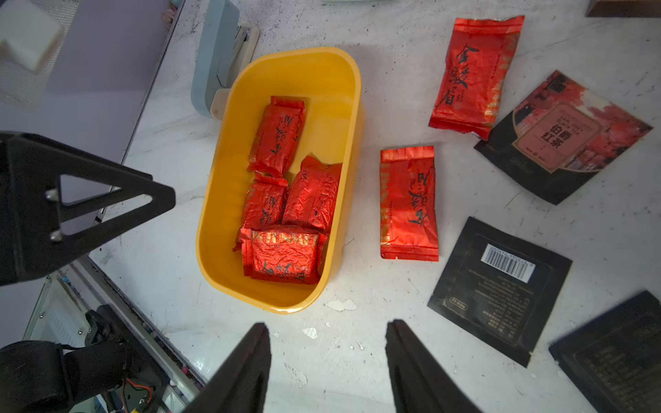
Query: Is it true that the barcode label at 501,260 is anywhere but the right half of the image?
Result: no
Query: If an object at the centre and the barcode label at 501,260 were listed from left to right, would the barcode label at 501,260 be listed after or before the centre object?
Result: after
